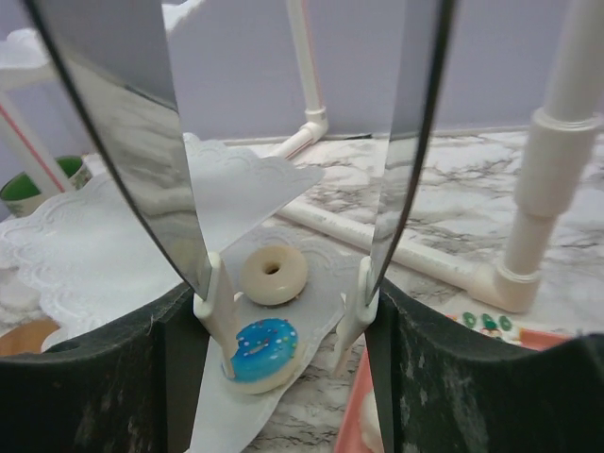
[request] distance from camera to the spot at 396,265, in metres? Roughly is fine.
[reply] ~0.38 m
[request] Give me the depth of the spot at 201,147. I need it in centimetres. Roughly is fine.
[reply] ~36 cm
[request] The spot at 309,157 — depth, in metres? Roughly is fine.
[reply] ~0.59 m
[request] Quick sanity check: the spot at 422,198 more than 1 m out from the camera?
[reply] No
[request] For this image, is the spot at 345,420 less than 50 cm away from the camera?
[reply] Yes
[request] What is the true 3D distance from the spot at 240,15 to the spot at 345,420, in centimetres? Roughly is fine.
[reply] ~55 cm
